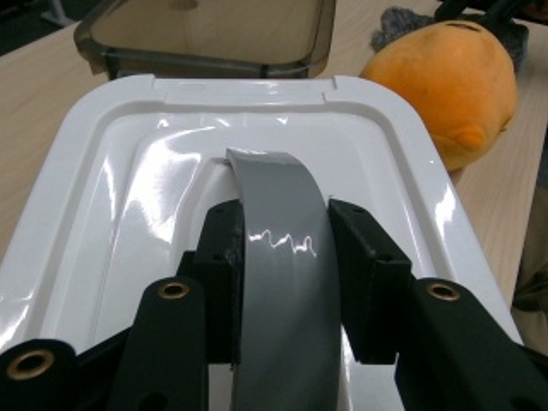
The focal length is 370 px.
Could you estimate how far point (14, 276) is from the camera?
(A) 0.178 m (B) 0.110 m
B
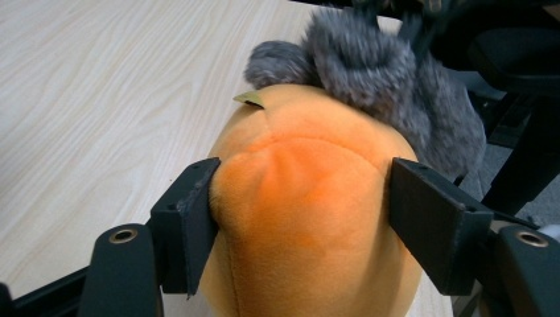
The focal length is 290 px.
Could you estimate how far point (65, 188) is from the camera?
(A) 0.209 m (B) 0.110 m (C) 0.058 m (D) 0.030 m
A
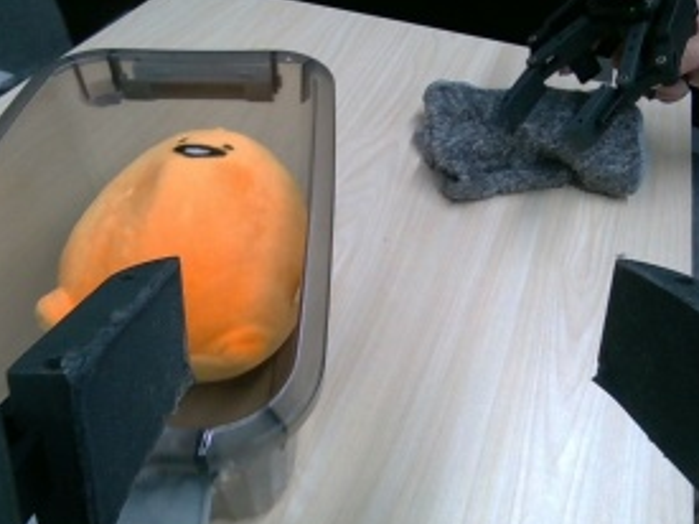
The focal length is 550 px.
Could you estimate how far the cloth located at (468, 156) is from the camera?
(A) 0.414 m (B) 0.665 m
A
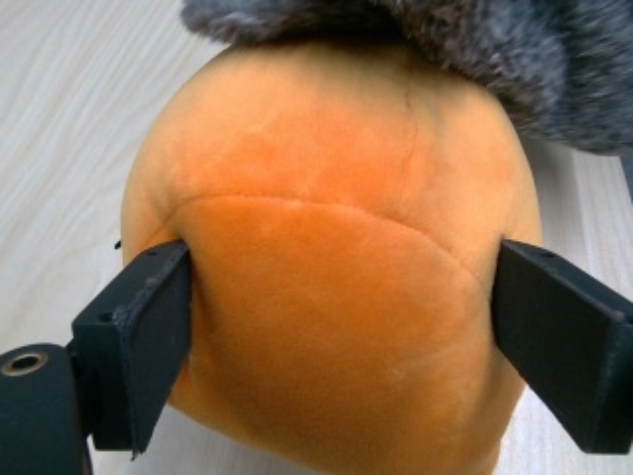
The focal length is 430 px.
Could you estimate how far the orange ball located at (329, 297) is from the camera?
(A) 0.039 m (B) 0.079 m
B
